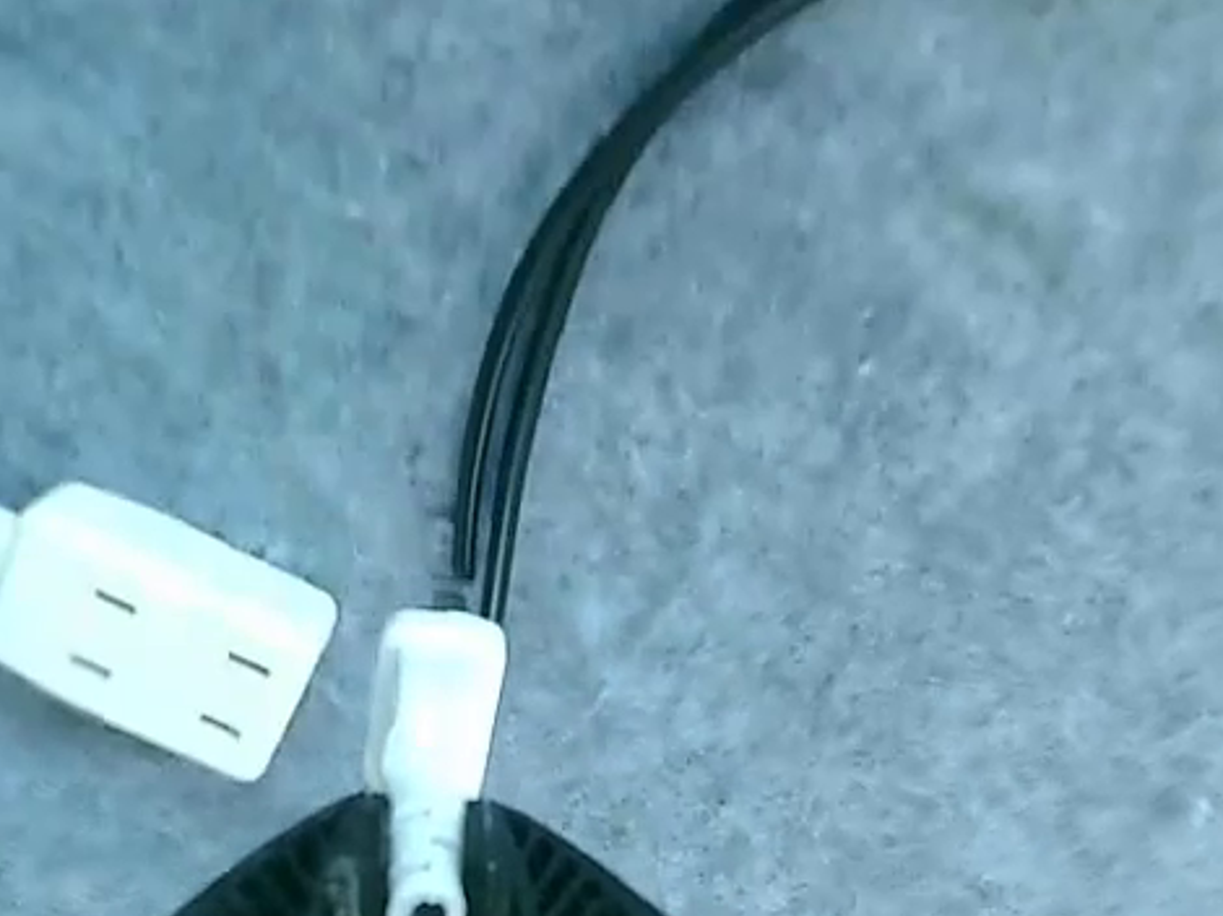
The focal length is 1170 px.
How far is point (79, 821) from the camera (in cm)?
21.3
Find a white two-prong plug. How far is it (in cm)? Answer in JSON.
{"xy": [433, 714], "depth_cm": 13.8}
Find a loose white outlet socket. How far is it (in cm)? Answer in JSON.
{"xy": [147, 631], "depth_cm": 18.3}
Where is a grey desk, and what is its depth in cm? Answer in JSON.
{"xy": [1000, 651], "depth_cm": 20.1}
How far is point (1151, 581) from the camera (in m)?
0.20
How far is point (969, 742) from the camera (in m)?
0.21
